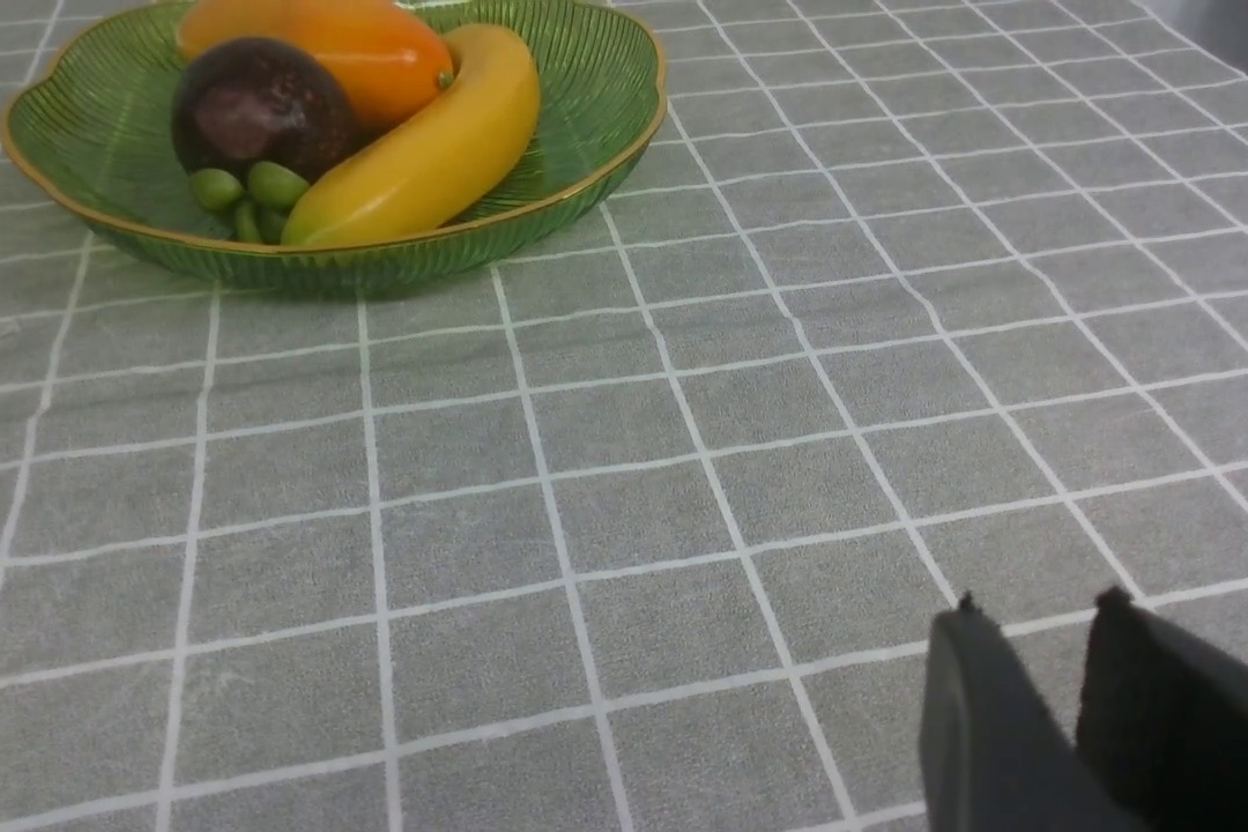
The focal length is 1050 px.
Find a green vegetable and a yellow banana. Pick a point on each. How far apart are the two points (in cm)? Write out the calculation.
Green vegetable: pixel (274, 186), depth ≈ 36.2 cm
Yellow banana: pixel (408, 183), depth ≈ 37.2 cm
Offset in the image plane ≈ 4.4 cm
Depth offset = 37.2 − 36.2 = 1.0 cm
Straight-line distance = √(offset in the image plane² + depth offset²) = √(4.4² + 1.0²) = 4.5 cm
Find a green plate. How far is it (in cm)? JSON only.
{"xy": [84, 125], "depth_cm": 41.2}
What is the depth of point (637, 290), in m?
0.38
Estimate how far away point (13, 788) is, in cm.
23.0
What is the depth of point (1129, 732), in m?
0.10
